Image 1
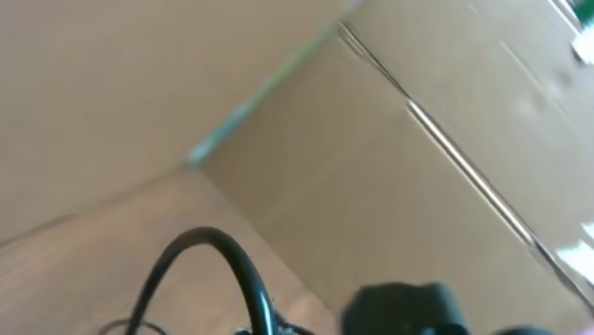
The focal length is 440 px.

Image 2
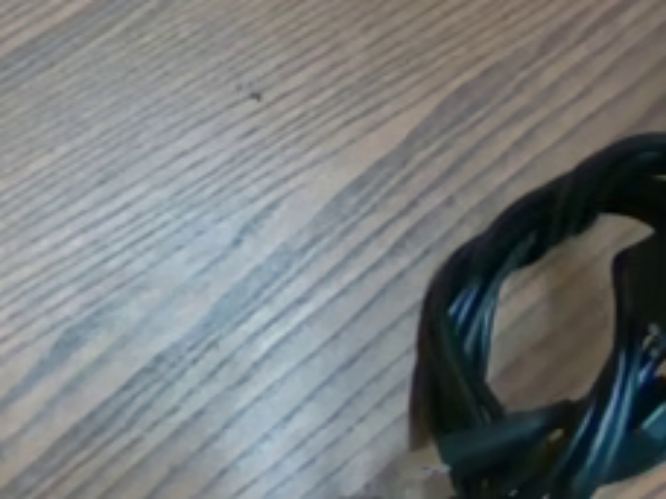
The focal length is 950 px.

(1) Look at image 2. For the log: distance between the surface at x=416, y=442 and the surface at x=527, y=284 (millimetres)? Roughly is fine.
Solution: roughly 66 mm
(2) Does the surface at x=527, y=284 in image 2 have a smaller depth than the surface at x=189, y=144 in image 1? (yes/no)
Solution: yes
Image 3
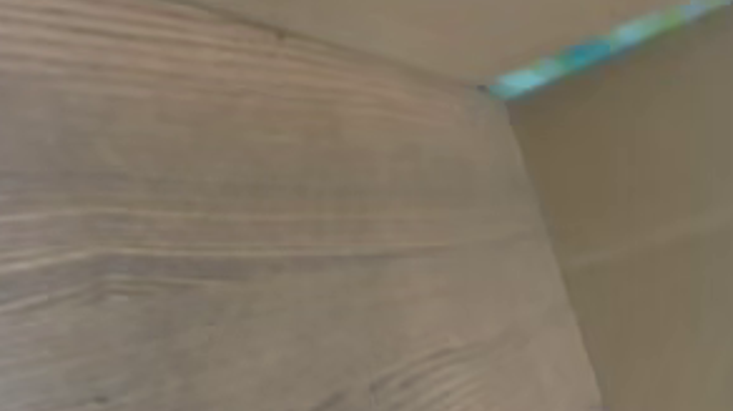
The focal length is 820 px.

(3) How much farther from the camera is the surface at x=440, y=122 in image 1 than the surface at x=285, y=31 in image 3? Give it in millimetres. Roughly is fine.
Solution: 291 mm
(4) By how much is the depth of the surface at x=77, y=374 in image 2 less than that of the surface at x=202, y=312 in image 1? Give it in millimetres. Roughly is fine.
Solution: 377 mm
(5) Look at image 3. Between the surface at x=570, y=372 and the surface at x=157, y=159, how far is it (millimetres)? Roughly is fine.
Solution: roughly 559 mm
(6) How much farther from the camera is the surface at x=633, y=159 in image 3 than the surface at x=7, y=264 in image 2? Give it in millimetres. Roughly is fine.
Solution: 595 mm
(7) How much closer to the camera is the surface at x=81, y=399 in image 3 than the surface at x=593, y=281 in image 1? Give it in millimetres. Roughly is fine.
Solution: 538 mm
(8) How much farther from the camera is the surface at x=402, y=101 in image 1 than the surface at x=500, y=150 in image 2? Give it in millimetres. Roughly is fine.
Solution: 563 mm
